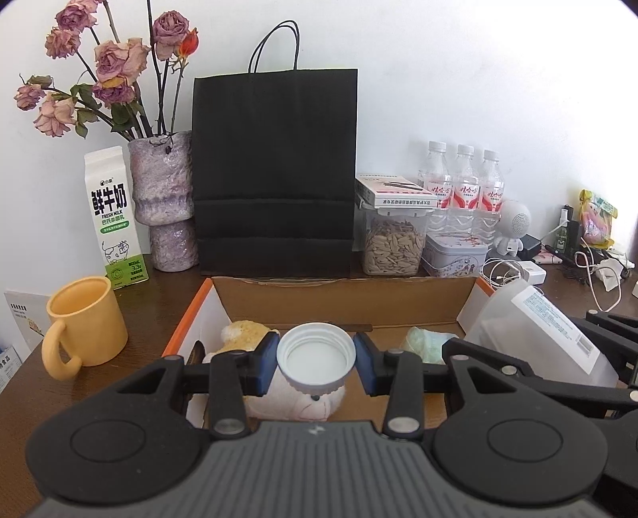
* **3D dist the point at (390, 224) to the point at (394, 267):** 75 mm
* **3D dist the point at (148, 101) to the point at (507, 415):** 624 mm
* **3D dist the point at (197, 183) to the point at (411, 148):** 383 mm
